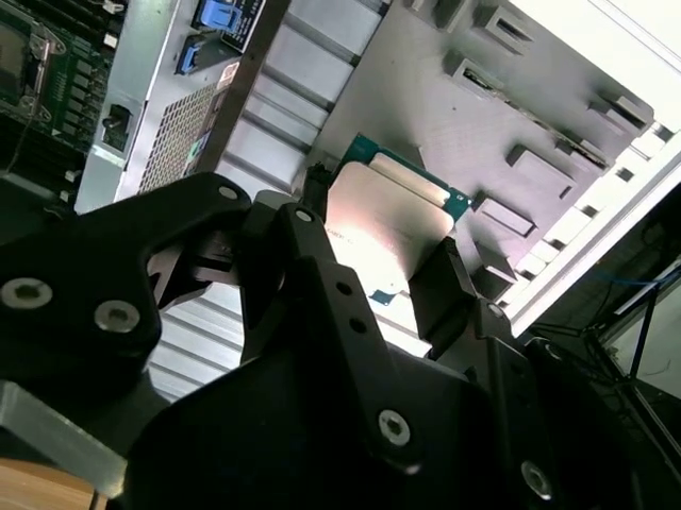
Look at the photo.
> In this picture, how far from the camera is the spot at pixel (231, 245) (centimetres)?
It's roughly 10.8 cm from the lens.
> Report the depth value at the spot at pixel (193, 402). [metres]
The spot at pixel (193, 402) sits about 0.062 m away.
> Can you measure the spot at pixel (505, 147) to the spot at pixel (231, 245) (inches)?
About 11.4 in apart.
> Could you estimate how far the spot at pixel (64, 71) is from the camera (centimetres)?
30.7 cm.
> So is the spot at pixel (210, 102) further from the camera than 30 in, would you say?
No.
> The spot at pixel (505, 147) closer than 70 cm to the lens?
Yes.
